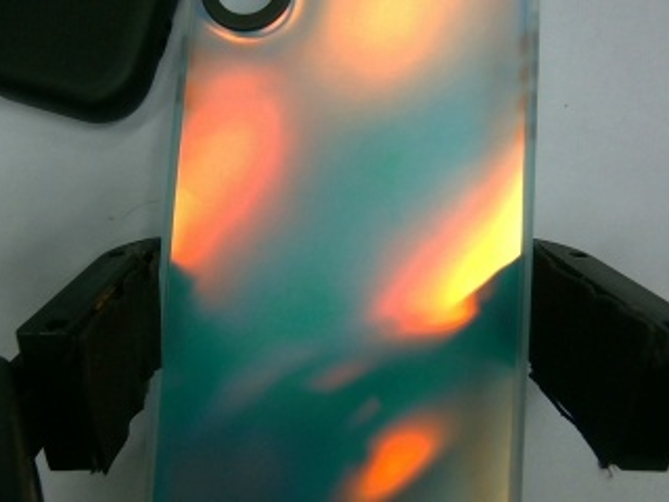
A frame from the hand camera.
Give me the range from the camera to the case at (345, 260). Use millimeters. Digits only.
85
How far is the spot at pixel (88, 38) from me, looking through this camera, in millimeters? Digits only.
92
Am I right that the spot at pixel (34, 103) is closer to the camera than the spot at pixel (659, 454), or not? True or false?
false
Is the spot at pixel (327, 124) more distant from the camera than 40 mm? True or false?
true
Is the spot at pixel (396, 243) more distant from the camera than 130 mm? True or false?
false
